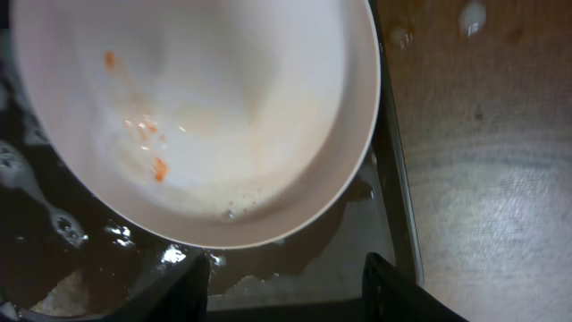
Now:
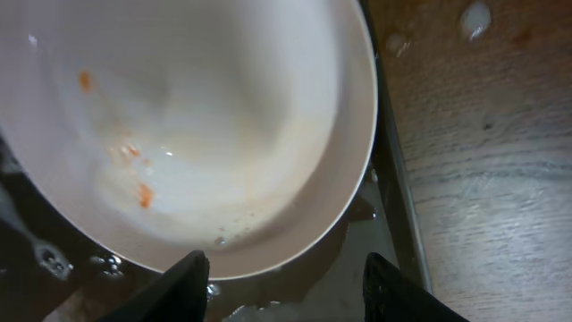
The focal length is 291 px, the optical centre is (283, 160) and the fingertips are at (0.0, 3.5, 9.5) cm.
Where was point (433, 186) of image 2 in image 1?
[427, 170]
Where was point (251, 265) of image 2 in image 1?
[255, 237]
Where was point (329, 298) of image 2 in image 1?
[326, 272]
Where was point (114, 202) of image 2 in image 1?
[131, 175]
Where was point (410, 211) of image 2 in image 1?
[405, 194]
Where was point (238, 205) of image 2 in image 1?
[245, 180]
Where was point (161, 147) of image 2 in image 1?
[175, 123]
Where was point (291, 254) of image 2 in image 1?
[293, 228]
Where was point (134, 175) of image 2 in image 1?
[150, 149]
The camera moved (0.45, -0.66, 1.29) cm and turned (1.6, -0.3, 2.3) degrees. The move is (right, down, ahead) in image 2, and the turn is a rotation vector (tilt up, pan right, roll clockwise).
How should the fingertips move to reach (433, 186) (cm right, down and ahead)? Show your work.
Same point in image 1: (427, 170)
Lens distortion: small
With the camera's turn undone = (427, 170) rotated by (-1.6, 0.3, -2.3) degrees = (430, 172)
Parallax in y = 172 - 186 = -14 px
Pixels from centre = 172 - 160 = 12 px
Depth = (focal length · move down - pixels from centre · move ahead) / parallax = (291 · (-0.66) - 12 · 1.29) / (-14) = (-192.06 - 15.48) / (-14) = -207.54 / (-14) = 14.8 cm
Right of the camera = (x - centre x) · depth / focal length = (433 - 283) · 14.8 / 291 = 7.6 cm
Down from the camera = (y - centre y) · depth / focal length = (186 - 160) · 14.8 / 291 = 1.3 cm
Offset = (right, down, depth) - fingertips = (7.6, 1.3, 14.8) - (0.0, 3.5, 9.5) = (7.6, -2.2, 5.3) cm
Between the fingers? no
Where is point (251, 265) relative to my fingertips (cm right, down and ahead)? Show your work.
Same point in image 1: (255, 237)
Lens distortion: small
With the camera's turn undone = (255, 237) rotated by (-1.6, 0.3, -2.3) degrees = (260, 247)
Parallax in y = 247 - 265 = -18 px
Pixels from centre = 247 - 160 = 87 px
Depth = (focal length · move down - pixels from centre · move ahead) / parallax = (291 · (-0.66) - 87 · 1.29) / (-18) = (-192.06 - 112.23) / (-18) = -304.29 / (-18) = 16.9 cm
Right of the camera = (x - centre x) · depth / focal length = (251 - 283) · 16.9 / 291 = -1.9 cm
Down from the camera = (y - centre y) · depth / focal length = (265 - 160) · 16.9 / 291 = 6.1 cm
Offset = (right, down, depth) - fingertips = (-1.9, 6.1, 16.9) - (0.0, 3.5, 9.5) = (-1.9, 2.6, 7.4) cm
Between the fingers? no
